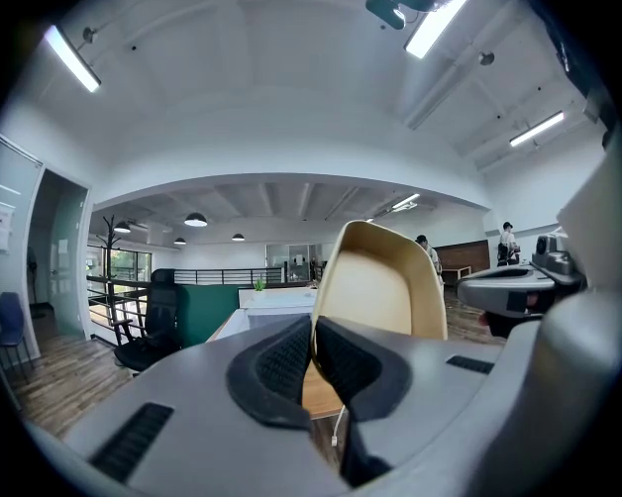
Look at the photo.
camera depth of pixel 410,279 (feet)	0.5
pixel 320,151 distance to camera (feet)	5.1
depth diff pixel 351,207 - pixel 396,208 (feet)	3.9
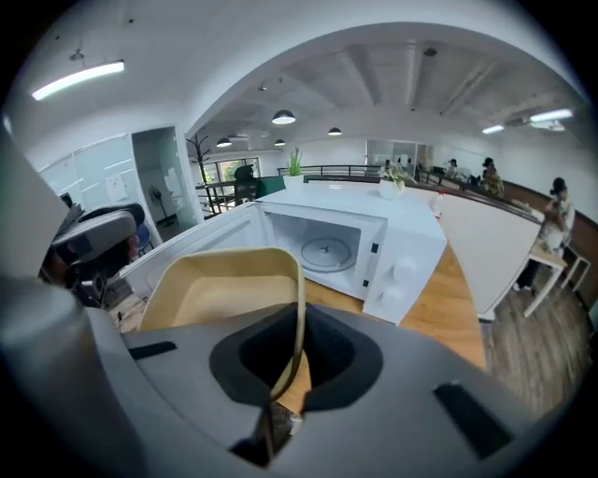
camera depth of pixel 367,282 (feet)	1.0
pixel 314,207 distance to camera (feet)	1.0
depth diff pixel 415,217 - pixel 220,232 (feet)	-0.3
